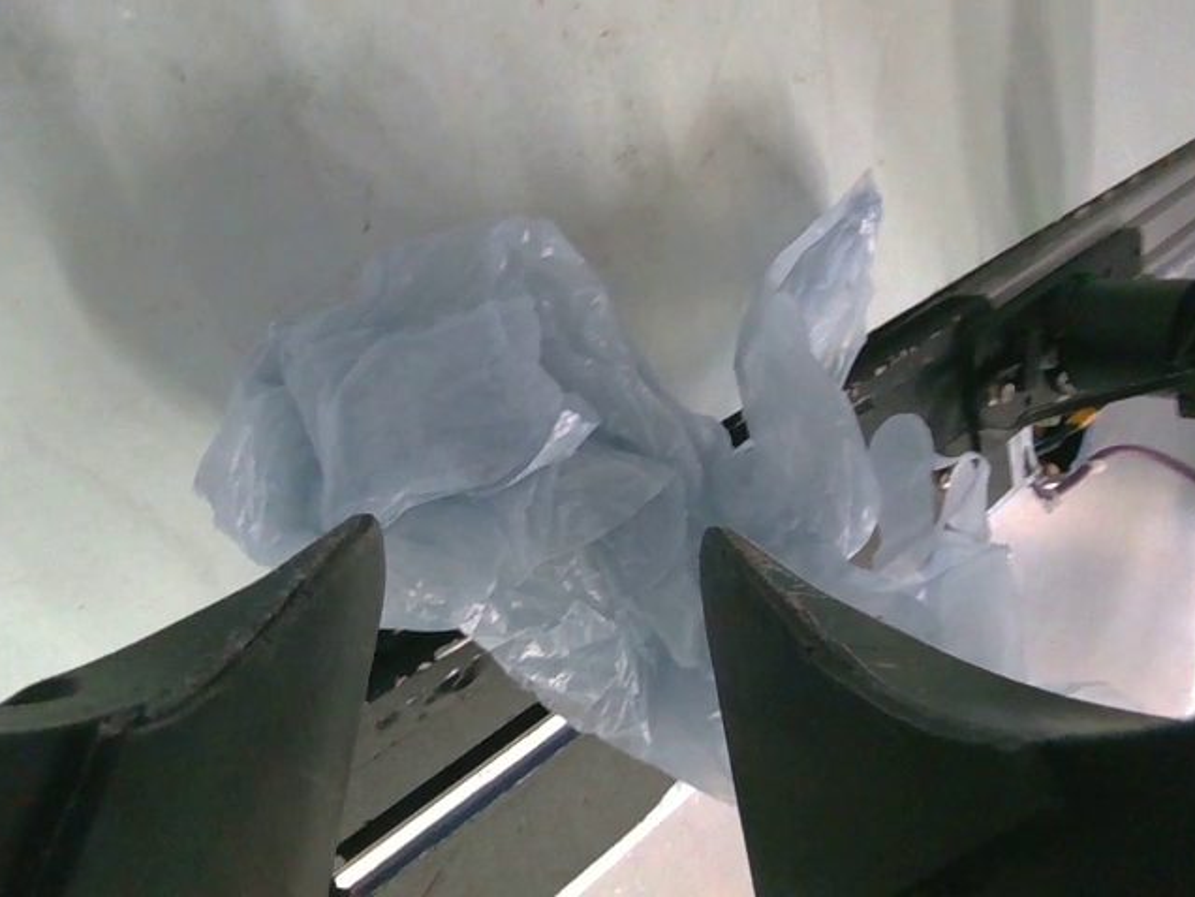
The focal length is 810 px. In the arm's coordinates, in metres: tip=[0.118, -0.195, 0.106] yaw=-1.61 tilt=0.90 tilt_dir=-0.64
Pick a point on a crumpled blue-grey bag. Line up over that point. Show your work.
Crumpled blue-grey bag: at (495, 427)
Spot straight below the gripper: (474, 520)
Error right in the picture ≈ 0.004 m
Error up in the picture ≈ 0.019 m
Picture right, in the arm's axes = (cos(yaw), sin(yaw)) = (cos(-1.61), sin(-1.61)) = (-0.039, -0.999)
Picture up, in the arm's axes = (-sin(yaw), cos(yaw)) = (0.999, -0.039)
Move = error right · picture right + error up · picture up = 0.004 · (-0.039, -0.999) + 0.019 · (0.999, -0.039) = (0.019, -0.005) m
Goal = tip + move = (0.118, -0.195) + (0.019, -0.005) = (0.137, -0.200) m
Length of the move = √(0.019² + (-0.005)²) = 0.01965 m
Lined up before the move (within 0.02 m)? 0.01965 < 0.02, so yes
